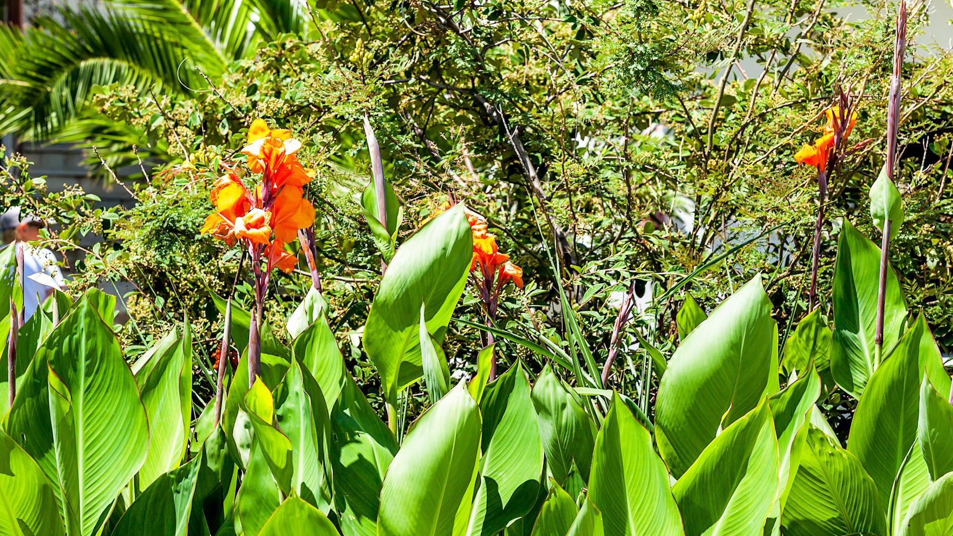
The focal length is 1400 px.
Measured from the camera, the large green leaf seen at (x=82, y=420) is 234 cm away.
Along the camera's viewing axis, the bright green new leaf seen at (x=638, y=522) is 224 cm out.
The point at (x=171, y=220) is more remote from the camera than the point at (x=274, y=396) by 111 cm.
The distance of the reddish flower stalk seen at (x=14, y=332) from the orange canna flower seen at (x=275, y=155) is about 55 cm.
The image puts the orange canna flower seen at (x=275, y=155) at a depth of 235 cm.
The reddish flower stalk seen at (x=14, y=332) has a depth from the camera of 240 cm.
